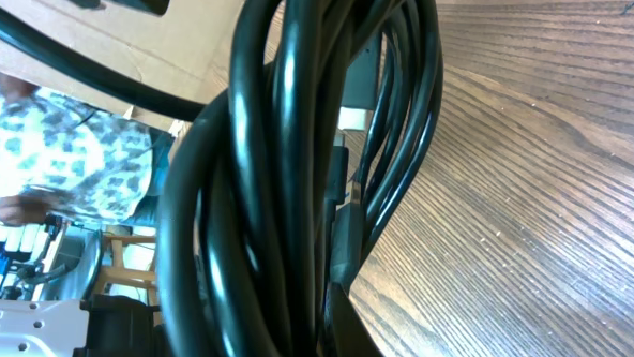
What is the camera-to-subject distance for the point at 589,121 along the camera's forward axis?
0.665 feet

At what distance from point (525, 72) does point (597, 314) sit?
0.154 metres

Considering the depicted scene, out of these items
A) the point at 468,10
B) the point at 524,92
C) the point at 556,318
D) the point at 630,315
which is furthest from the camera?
the point at 468,10

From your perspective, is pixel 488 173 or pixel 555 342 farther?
pixel 488 173

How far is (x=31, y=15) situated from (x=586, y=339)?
813 millimetres

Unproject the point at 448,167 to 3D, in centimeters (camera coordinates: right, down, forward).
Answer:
(9.9, -0.8, 26.3)

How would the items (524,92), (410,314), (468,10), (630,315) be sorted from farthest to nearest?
(468,10) > (410,314) > (524,92) > (630,315)

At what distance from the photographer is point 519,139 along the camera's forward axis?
0.229 metres

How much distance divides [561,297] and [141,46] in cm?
75.0

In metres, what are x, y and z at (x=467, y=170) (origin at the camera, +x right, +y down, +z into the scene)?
(0.109, -0.006, 0.252)

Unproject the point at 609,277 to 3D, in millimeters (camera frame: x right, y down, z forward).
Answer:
(150, 50, 179)

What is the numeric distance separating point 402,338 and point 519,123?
17.2 cm

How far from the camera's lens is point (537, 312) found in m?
0.199

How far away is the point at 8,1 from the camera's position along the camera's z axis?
1.794 ft

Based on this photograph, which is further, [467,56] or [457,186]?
[467,56]

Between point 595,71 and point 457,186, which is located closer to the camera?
point 595,71

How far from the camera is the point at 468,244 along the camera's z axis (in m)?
0.238

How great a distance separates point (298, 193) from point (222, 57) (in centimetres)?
71.0

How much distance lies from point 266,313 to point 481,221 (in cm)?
20.8

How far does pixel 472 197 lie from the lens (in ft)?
0.798

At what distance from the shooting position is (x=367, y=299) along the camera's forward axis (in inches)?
11.34

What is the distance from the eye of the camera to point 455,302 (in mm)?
234

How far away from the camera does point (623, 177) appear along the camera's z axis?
0.607 ft
